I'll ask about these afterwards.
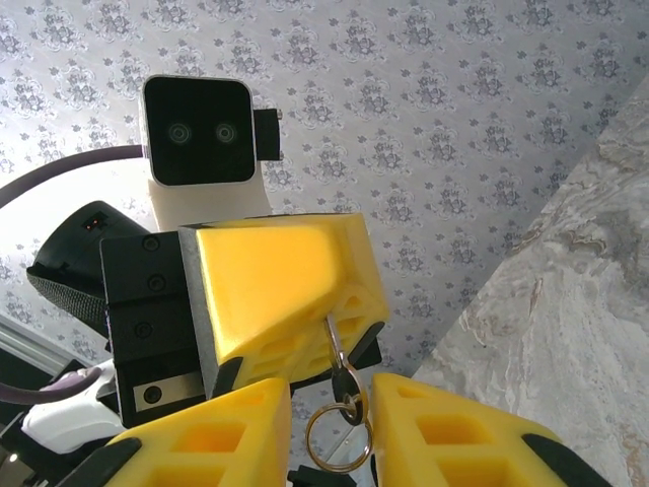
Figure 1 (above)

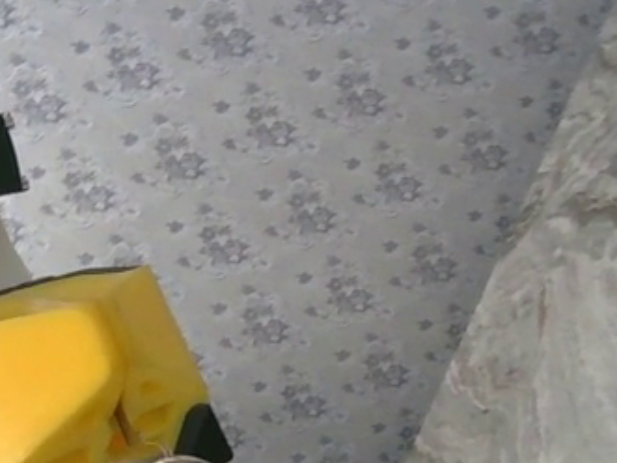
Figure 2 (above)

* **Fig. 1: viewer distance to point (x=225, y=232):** 97 mm
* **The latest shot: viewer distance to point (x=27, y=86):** 649 mm
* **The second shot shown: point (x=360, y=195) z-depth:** 691 mm
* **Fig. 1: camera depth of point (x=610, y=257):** 405 mm
